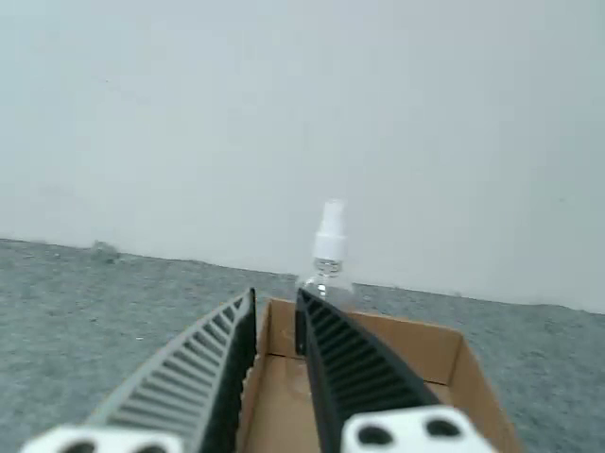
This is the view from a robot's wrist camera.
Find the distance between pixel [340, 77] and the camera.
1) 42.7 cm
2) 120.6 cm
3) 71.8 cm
1
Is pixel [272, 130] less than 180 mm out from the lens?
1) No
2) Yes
1
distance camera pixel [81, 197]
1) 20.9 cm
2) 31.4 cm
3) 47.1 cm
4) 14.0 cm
3
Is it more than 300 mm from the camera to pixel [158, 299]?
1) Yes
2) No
1
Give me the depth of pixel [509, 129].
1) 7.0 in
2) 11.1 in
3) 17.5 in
3
